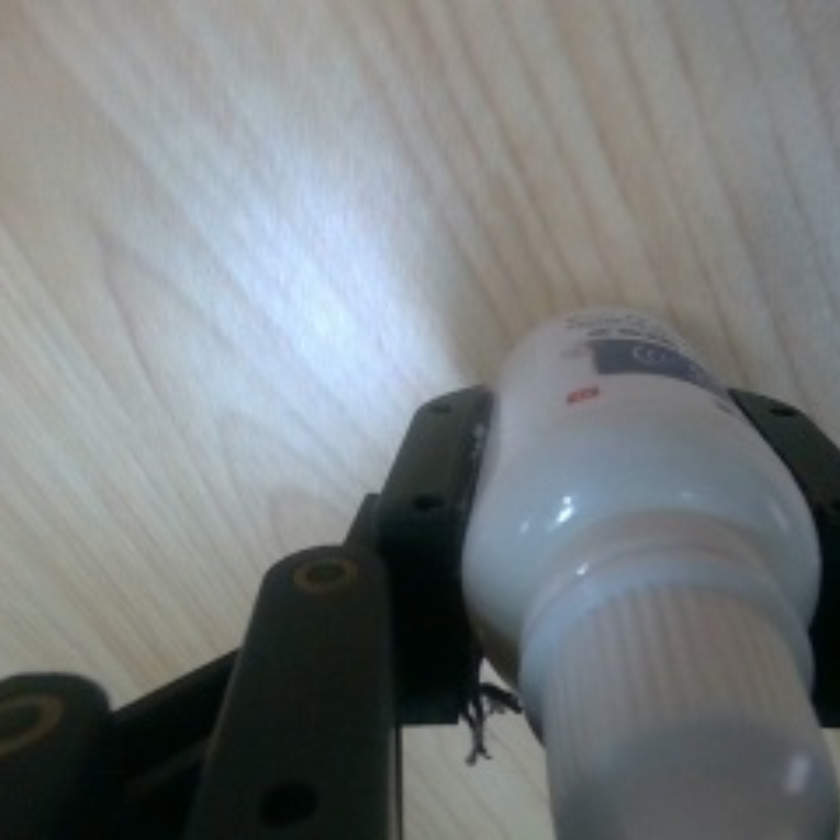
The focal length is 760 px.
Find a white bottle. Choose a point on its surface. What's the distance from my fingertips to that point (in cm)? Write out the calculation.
Where the fingertips would meet: pixel (586, 478), depth ≈ 11.2 cm
White bottle: pixel (638, 561), depth ≈ 6.3 cm
Forward = object depth − fingertip depth = 6.3 − 11.2 = -4.9 cm
Right of the fingertips ≈ 0.0 cm
Down from the fingertips ≈ 0.3 cm
Total distance = √(forward² + right² + down²) = √((-4.9)² + 0.0² + 0.3²) = 4.9 cm
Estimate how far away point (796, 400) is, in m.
0.119
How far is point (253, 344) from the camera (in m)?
0.117
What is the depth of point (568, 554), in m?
0.067
